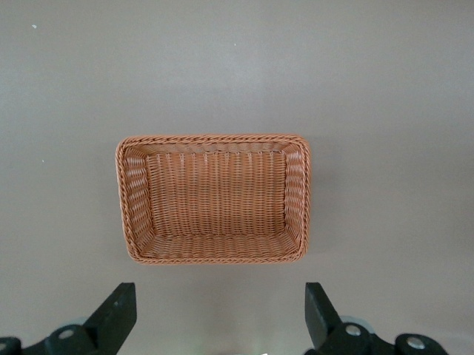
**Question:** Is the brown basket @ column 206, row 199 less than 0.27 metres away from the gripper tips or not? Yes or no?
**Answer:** No.

